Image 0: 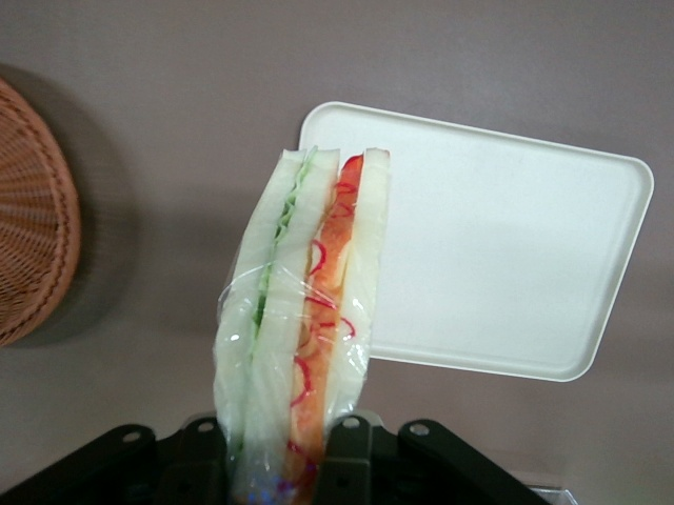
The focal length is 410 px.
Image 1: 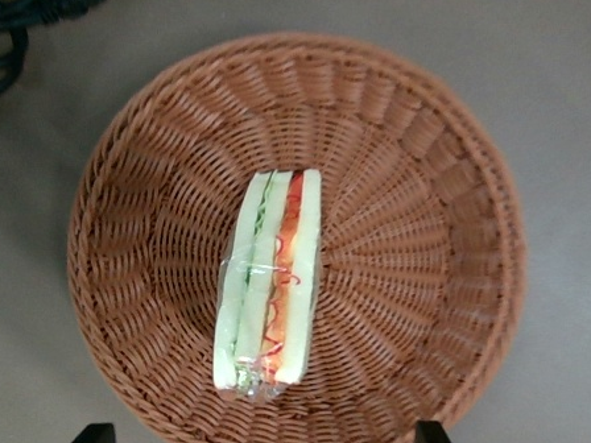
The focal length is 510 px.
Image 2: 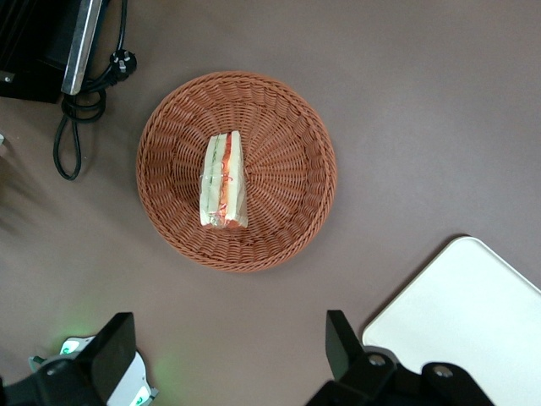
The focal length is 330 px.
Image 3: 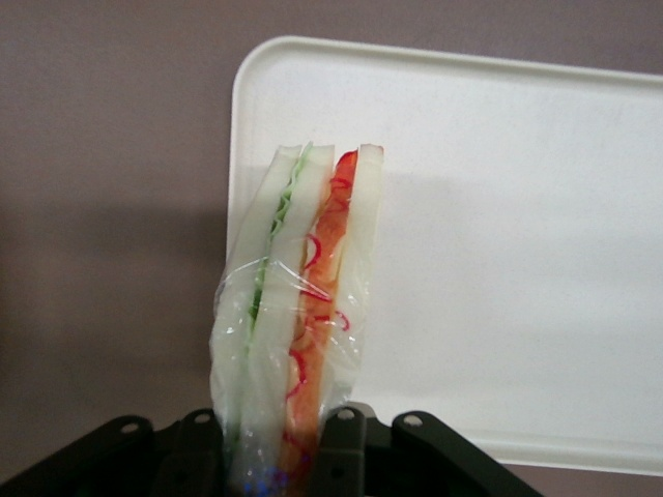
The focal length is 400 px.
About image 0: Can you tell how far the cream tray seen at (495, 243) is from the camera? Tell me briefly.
Close to 452 mm.

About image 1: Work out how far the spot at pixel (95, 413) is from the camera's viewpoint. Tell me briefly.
It's roughly 405 mm from the lens.

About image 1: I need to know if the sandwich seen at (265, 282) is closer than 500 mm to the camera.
Yes.

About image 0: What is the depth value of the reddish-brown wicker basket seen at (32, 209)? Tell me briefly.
Depth: 408 mm.

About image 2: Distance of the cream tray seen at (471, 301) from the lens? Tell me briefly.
About 550 mm.

